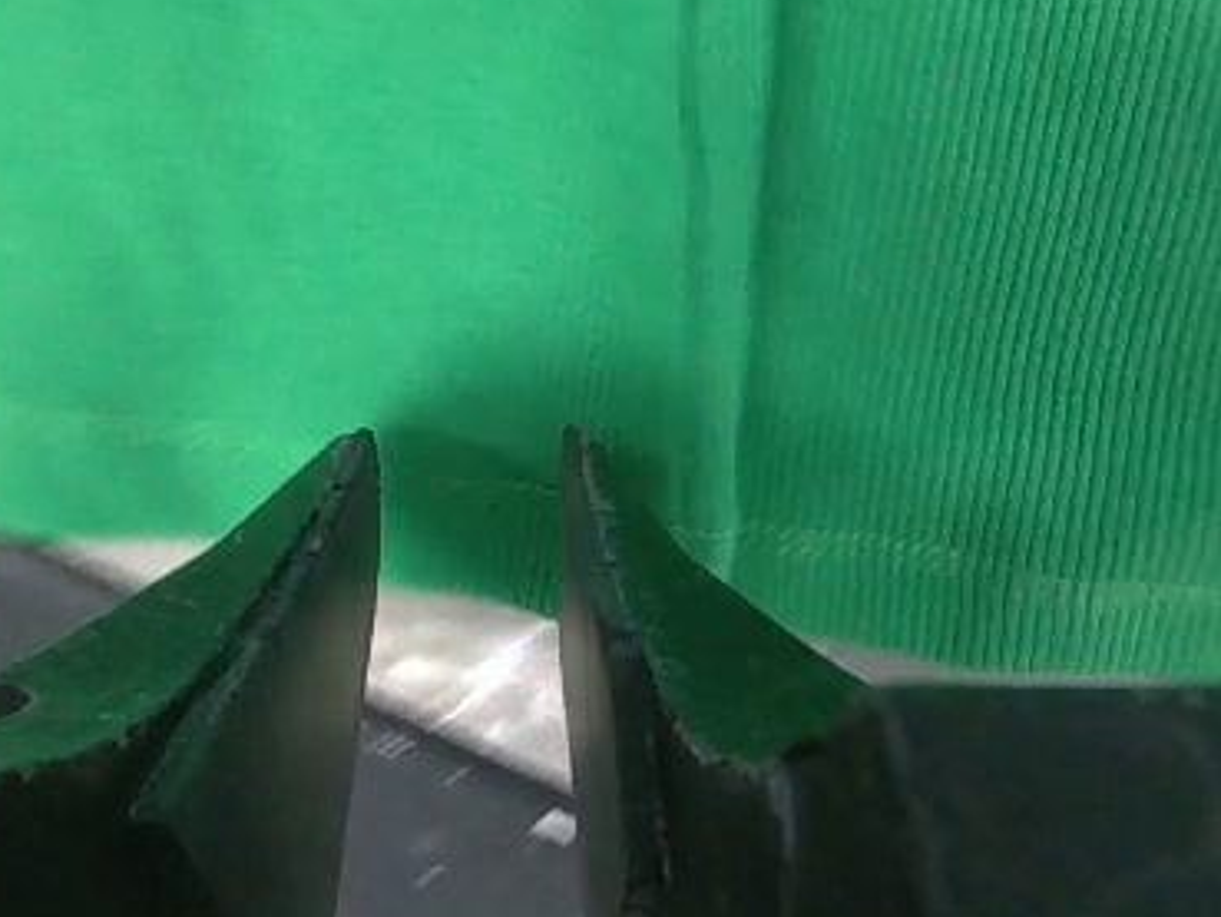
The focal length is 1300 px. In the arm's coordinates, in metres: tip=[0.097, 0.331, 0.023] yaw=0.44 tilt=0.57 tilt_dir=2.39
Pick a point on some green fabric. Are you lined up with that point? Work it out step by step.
Green fabric: pixel (875, 21)
Spot straight below the gripper: (486, 434)
Gap right in the image ≈ 0.041 m
Gap up in the image ≈ 0.050 m
Image right, in the arm's axes = (cos(yaw), sin(yaw)) = (cos(0.44), sin(0.44)) = (0.905, 0.426)
Image up, in the arm's axes = (-sin(yaw), cos(yaw)) = (-0.426, 0.905)
Move = gap right × image right + gap up × image up = 0.041 × (0.905, 0.426) + 0.050 × (-0.426, 0.905) = (0.016, 0.063) m
Target = tip + move = (0.097, 0.331) + (0.016, 0.063) = (0.113, 0.394) m
Distance to move = √(0.016² + 0.063²) = 0.065 m
Lined up (within 0.02 m)? 0.065 ≥ 0.02, so no
